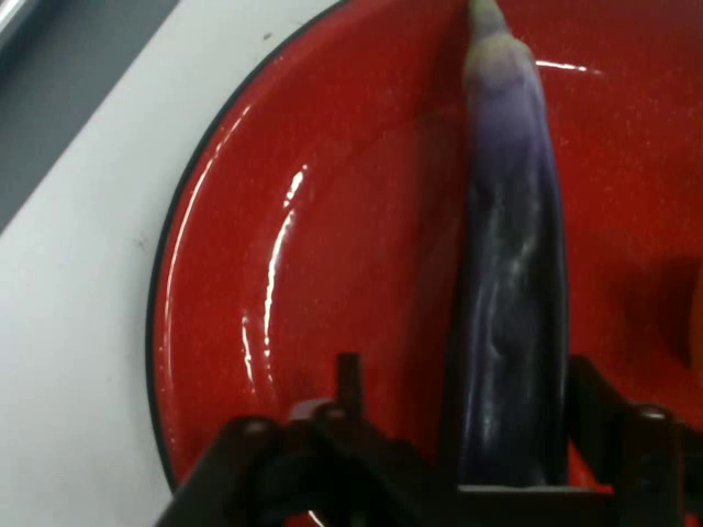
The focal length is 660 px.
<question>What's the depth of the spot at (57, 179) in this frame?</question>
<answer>The depth is 25 cm.</answer>
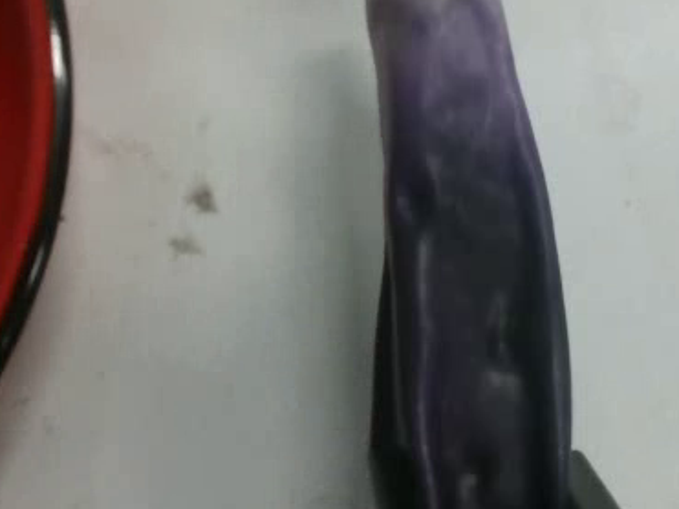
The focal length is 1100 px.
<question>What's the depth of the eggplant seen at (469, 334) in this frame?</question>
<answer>The depth is 17 cm.</answer>
